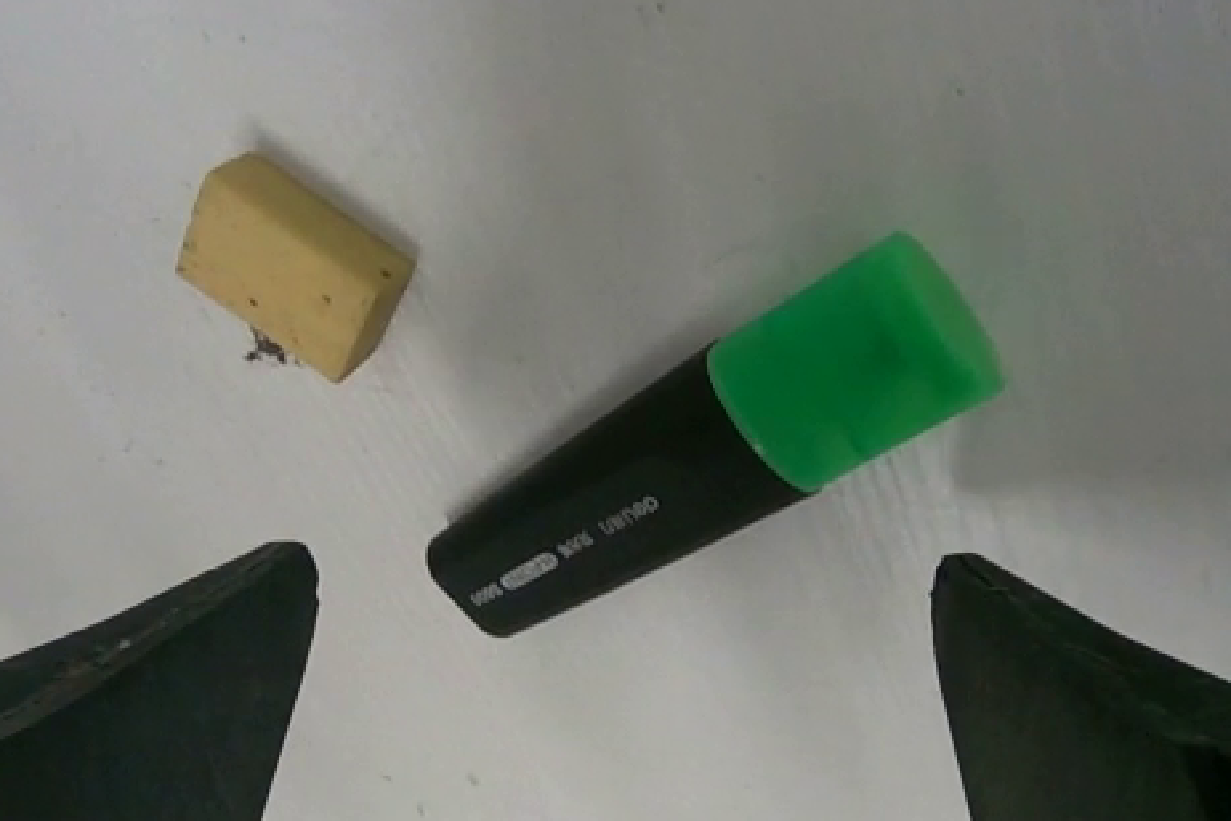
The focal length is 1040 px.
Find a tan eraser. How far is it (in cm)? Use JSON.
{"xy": [275, 253], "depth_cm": 16.1}
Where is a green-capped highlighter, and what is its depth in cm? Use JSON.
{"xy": [876, 352], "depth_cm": 13.6}
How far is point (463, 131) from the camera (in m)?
0.15
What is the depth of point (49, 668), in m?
0.10
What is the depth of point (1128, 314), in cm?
13.8
